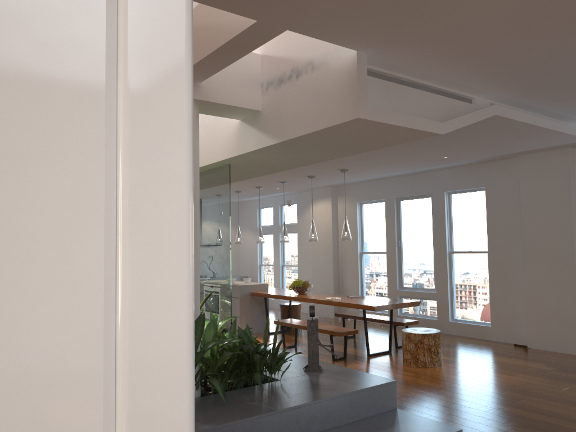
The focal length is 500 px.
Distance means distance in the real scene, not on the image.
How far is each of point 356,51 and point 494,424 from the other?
122 inches

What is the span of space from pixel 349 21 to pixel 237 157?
77.0 inches

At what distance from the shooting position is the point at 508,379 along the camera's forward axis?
5316 millimetres

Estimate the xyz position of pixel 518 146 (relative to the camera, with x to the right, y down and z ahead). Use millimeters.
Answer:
(2560, -772, 5545)

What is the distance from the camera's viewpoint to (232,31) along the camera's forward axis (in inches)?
118

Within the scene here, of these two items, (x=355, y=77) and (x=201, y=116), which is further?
(x=201, y=116)

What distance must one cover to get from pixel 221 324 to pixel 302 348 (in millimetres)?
2965

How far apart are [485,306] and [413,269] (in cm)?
149

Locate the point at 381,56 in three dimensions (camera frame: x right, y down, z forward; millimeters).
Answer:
(622, -1066, 3334)

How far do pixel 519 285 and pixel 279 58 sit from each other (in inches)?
206

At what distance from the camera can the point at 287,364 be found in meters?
4.59

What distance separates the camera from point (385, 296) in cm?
937

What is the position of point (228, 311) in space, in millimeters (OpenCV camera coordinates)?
(-573, 912, 4771)

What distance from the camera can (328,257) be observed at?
10.4m

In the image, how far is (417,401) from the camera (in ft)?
15.1

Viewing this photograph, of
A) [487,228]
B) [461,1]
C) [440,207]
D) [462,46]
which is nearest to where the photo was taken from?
[461,1]

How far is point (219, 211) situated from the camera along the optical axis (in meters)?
4.96

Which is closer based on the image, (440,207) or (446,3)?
(446,3)

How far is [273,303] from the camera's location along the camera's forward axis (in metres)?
12.2

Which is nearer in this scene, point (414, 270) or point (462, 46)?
point (462, 46)

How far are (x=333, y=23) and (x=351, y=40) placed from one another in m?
0.28

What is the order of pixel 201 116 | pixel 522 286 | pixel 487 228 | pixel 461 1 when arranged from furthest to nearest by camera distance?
1. pixel 487 228
2. pixel 522 286
3. pixel 201 116
4. pixel 461 1

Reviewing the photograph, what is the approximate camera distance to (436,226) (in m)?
8.39
